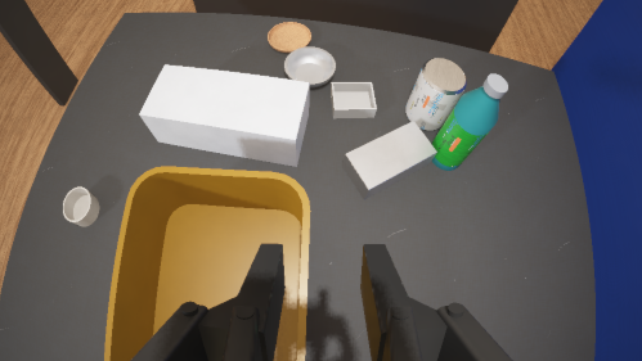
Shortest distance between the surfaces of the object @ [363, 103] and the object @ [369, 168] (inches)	2.1
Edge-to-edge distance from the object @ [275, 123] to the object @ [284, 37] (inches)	5.0
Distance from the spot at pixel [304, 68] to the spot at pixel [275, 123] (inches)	7.7
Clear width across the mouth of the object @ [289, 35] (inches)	3.2
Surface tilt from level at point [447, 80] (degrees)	0
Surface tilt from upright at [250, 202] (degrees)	1
